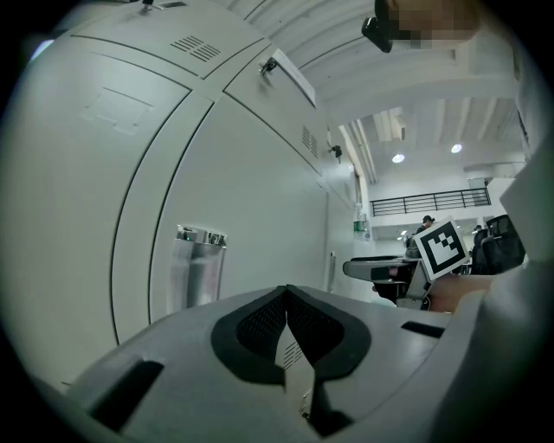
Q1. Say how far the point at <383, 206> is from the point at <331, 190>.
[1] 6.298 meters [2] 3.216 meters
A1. [1]

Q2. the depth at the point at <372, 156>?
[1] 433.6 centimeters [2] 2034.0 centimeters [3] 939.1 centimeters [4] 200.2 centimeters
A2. [1]

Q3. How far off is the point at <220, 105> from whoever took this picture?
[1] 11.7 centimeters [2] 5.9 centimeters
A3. [1]

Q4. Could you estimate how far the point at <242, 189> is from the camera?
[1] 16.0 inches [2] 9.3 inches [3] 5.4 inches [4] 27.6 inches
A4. [3]

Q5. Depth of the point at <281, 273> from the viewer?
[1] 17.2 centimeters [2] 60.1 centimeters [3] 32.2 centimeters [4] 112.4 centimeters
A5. [1]

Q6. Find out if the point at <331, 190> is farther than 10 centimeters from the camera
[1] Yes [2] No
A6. [1]

